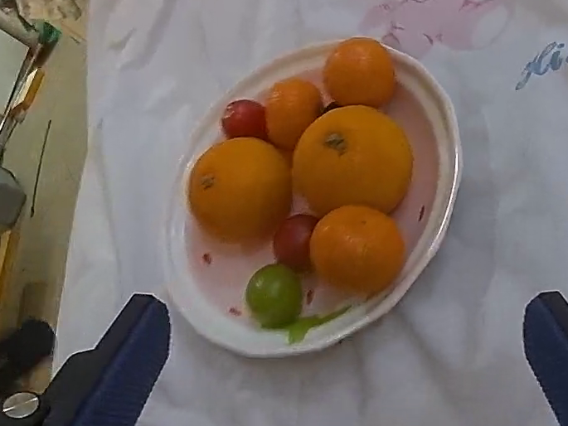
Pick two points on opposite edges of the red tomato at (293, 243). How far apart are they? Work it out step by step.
True span: about 2.9 cm
Endpoints: (290, 268), (297, 215)
Span in pixels = sqrt((297 - 290)^2 + (268 - 215)^2) = 53 px
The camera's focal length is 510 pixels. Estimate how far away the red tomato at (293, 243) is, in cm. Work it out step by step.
Depth = focal length * true span / span in pixels = 510 * 2.9 / 53 = 27.9 cm
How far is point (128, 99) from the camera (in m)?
0.408
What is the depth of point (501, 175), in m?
0.242
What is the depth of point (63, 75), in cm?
198.9
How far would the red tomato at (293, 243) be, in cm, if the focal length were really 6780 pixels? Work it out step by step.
Depth = focal length * true span / span in pixels = 6780 * 2.9 / 53 = 371.0 cm
